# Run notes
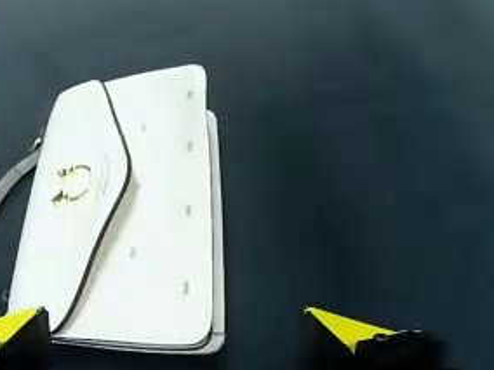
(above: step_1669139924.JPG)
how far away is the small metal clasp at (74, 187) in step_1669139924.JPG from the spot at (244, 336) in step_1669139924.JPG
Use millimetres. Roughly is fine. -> 148
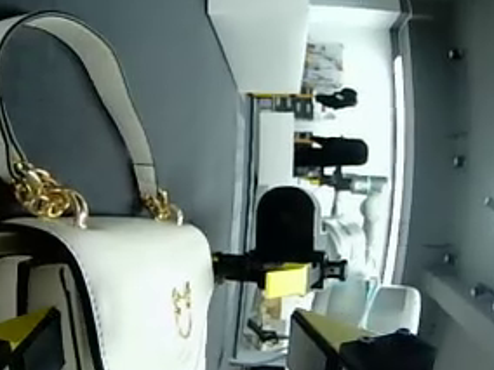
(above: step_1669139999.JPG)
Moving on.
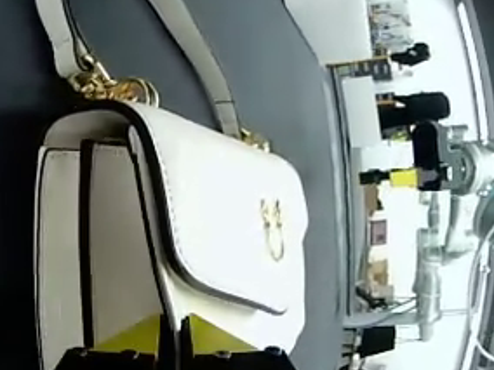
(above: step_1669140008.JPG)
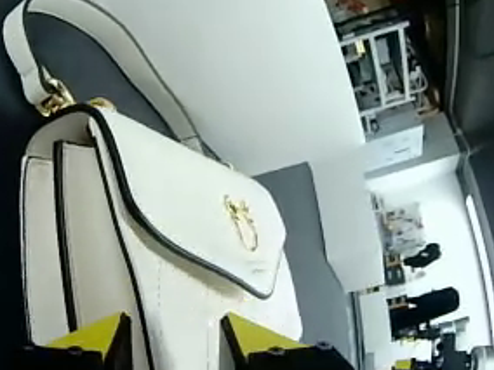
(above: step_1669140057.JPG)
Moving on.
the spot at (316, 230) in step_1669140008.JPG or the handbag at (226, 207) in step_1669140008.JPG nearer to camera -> handbag at (226, 207) in step_1669140008.JPG
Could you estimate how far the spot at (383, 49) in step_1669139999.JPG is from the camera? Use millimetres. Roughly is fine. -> 5312
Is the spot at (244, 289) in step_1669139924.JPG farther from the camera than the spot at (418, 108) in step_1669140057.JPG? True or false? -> False.
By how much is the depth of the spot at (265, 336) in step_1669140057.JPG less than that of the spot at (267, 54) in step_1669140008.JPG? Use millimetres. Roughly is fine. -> 348
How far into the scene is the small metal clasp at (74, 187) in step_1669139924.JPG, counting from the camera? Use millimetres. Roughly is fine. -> 216
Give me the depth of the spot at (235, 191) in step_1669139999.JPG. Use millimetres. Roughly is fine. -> 879
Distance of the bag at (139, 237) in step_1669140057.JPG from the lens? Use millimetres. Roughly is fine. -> 117
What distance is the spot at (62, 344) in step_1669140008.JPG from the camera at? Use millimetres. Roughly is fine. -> 114
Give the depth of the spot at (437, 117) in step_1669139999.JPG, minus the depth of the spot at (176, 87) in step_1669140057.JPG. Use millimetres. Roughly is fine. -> 4453
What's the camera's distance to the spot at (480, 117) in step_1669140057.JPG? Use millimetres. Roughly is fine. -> 4440
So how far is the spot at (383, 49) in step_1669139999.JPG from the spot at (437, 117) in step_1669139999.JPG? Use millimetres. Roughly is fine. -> 1406
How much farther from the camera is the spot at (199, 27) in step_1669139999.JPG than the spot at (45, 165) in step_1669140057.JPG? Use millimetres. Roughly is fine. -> 312
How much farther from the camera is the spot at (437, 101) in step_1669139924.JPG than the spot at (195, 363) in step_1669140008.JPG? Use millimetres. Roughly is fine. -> 249
